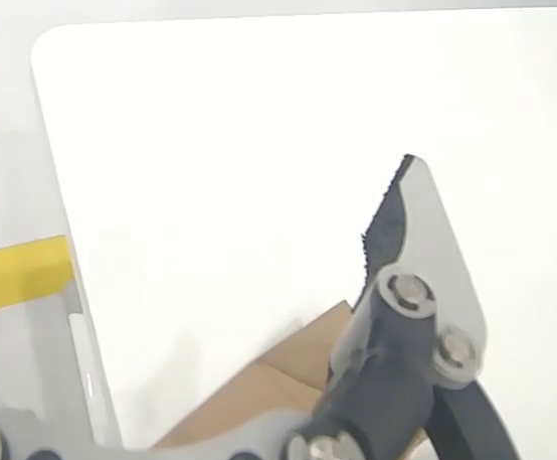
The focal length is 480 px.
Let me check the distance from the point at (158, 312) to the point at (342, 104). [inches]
Close to 8.5 inches.
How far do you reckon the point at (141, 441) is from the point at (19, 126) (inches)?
That's roughly 31.9 inches.
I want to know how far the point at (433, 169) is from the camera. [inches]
Close to 15.7 inches.
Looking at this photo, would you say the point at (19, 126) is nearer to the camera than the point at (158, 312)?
No.
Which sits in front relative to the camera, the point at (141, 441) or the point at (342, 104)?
It's the point at (141, 441).
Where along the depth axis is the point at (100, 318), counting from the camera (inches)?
9.3 inches.
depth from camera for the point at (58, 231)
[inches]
Maybe 32.4 inches.
